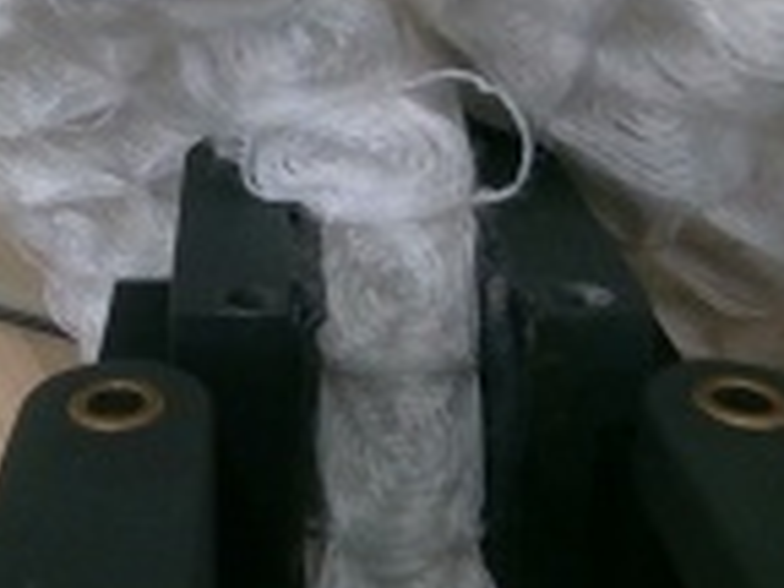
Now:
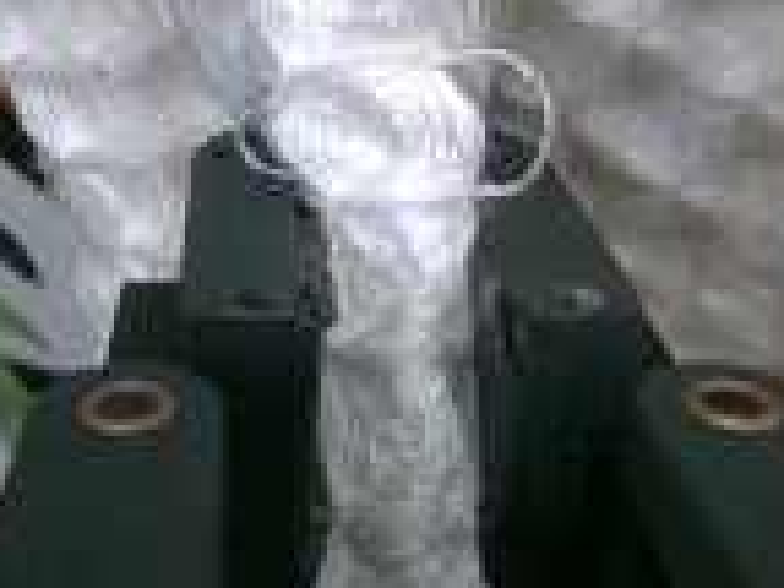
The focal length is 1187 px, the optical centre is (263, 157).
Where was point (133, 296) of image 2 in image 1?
on the gripper
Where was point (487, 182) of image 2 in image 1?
moved
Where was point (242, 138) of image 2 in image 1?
moved
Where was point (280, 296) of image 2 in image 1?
moved
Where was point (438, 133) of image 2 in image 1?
moved
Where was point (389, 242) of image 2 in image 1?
moved
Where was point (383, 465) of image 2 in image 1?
moved
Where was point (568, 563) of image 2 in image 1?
on the gripper
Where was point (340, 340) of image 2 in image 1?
moved
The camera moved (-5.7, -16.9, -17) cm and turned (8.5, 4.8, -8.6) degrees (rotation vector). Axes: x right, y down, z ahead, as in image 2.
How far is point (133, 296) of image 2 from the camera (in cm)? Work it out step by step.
Match in image 1: it moves with the camera, so can't triangulate
Depth: about 8.6 cm
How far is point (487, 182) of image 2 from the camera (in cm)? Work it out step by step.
Match in image 1: it moved, so can't triangulate
Depth: about 9.1 cm
